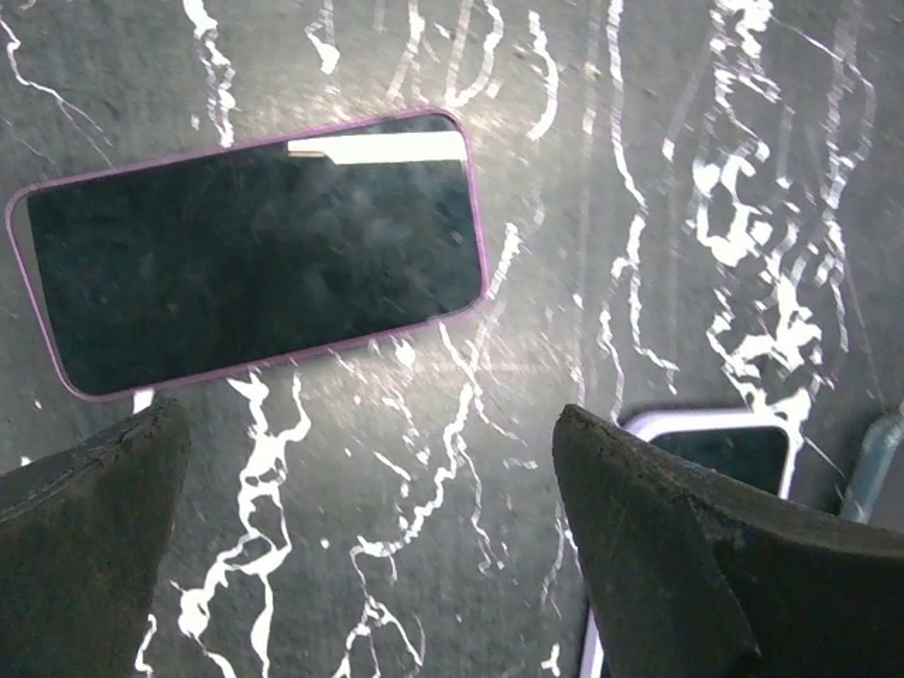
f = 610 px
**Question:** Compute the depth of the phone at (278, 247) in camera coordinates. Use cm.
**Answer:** 20.0 cm.

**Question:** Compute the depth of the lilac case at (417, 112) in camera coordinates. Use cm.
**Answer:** 20.2 cm.

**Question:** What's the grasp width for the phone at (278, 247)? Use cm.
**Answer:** 7.0 cm.

